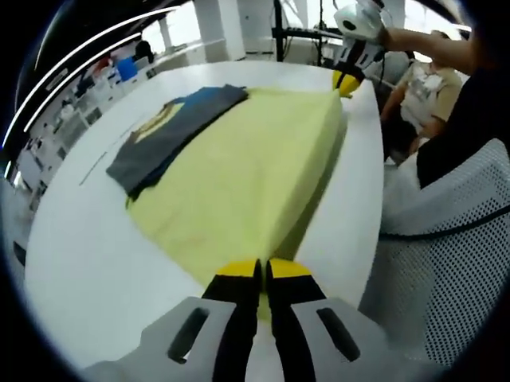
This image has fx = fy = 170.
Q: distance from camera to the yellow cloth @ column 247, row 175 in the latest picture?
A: 7.9in
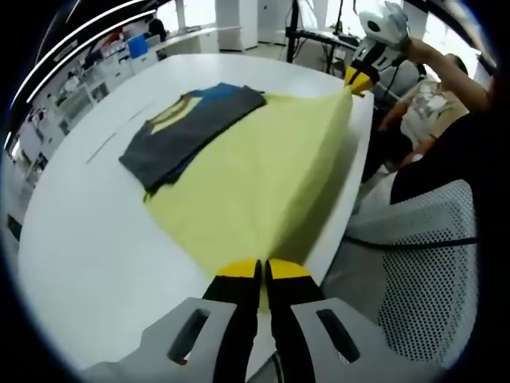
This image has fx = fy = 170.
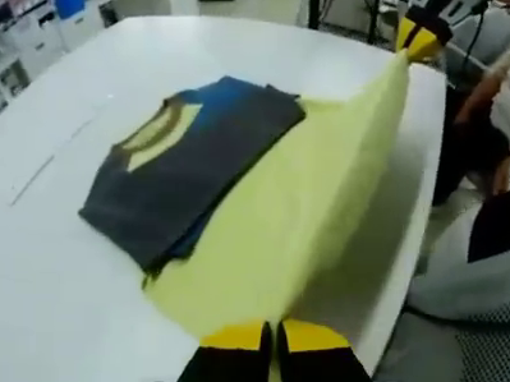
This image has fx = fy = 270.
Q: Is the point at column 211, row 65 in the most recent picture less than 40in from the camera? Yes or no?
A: yes
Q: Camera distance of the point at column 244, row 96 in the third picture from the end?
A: 12.6in
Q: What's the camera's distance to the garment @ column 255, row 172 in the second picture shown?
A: 9.2in
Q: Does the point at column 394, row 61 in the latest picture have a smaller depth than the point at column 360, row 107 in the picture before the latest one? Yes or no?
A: yes
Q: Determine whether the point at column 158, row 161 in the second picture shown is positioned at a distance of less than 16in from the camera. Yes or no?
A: yes
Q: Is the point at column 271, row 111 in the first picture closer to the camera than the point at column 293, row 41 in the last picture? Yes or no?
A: yes
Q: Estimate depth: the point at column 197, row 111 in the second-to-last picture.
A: 12.8in
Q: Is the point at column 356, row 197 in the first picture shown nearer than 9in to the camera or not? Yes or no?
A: yes
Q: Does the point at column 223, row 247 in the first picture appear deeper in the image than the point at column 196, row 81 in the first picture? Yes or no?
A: no
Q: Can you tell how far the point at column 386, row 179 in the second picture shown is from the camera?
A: 10.0in
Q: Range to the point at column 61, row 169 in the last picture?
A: 14.7in
